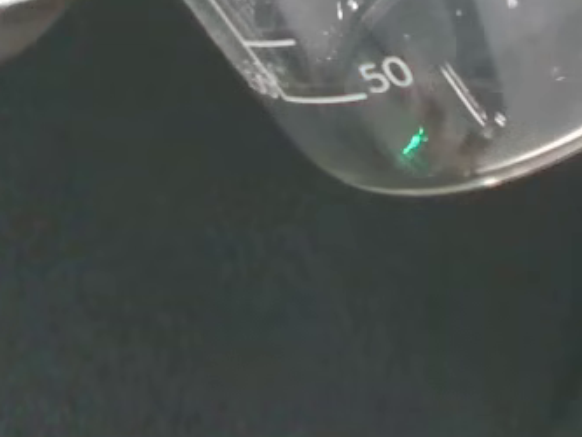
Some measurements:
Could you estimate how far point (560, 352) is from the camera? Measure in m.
Somewhere near 0.336 m.

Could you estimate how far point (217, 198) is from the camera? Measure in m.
Somewhere near 0.286 m.

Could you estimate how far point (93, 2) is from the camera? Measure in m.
Somewhere near 0.265 m.

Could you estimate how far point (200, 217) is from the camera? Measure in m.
Somewhere near 0.285 m.

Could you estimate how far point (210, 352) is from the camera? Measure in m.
Somewhere near 0.291 m.

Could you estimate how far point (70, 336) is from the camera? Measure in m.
Somewhere near 0.276 m.

